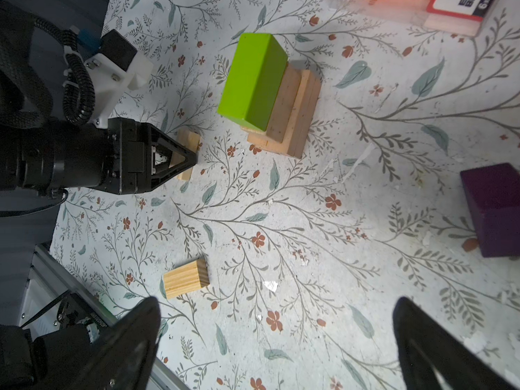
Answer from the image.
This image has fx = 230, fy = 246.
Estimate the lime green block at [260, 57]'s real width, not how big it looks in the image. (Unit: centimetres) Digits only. 3.8
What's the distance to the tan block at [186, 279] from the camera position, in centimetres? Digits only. 27.3
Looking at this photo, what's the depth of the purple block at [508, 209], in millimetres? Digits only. 137
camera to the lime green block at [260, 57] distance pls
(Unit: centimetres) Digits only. 16.5
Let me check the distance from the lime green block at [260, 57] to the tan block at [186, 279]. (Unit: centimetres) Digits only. 23.9
